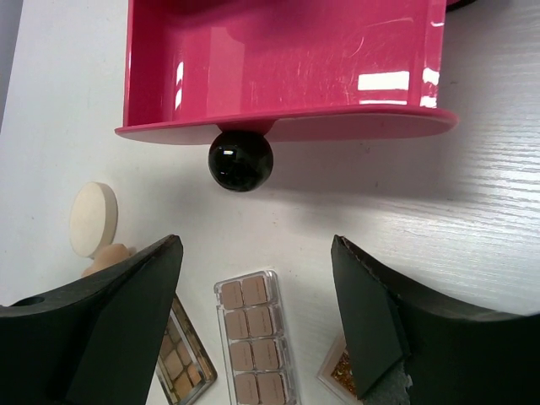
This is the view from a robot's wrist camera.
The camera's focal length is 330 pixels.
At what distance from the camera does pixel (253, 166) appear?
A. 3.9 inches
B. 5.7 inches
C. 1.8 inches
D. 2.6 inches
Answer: B
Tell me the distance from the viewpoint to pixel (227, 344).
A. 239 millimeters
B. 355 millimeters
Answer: A
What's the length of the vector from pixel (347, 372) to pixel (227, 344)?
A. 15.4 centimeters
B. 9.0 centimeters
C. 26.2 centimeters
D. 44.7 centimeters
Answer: B
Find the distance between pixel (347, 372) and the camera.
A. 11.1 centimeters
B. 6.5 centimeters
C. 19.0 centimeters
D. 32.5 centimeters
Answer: C
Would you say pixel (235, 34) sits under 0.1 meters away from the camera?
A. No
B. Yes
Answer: A
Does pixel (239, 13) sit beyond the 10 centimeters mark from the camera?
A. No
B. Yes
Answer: B
